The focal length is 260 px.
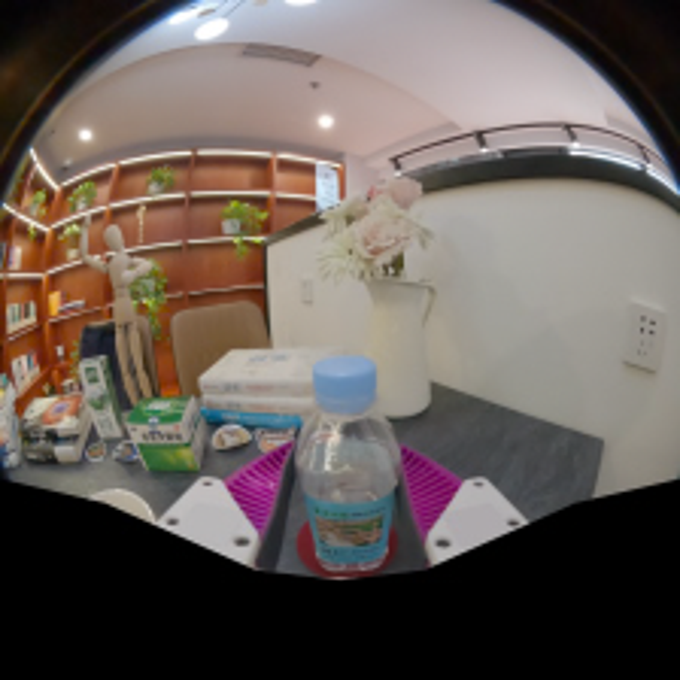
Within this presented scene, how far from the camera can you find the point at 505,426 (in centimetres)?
32.2

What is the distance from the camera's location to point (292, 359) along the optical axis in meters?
0.442

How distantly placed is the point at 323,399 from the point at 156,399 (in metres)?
0.297

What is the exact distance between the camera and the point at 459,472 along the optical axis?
25.1 centimetres

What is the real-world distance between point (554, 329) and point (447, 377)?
23.2 centimetres

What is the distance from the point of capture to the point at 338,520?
116 mm

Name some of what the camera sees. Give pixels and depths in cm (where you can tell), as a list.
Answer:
- water bottle (350, 472)
- wall socket (642, 329)
- clear plastic box (259, 377)
- grey table (532, 441): 27.1 cm
- white wall (532, 289): 32.1 cm

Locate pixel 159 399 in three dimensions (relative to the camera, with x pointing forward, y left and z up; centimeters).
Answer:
(28.7, 24.5, -8.1)

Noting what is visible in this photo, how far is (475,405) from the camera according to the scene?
1.312 feet

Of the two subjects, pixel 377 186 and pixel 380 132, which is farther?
pixel 380 132

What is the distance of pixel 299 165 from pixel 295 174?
0.400 feet

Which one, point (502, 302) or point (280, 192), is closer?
point (502, 302)

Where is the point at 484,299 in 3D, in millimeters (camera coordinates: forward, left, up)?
(399, -240, 67)

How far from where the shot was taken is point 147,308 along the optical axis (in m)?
1.712

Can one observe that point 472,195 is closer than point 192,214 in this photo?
Yes

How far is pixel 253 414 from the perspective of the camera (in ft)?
1.193

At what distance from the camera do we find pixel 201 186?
73.68 inches

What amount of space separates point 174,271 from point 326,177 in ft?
5.815
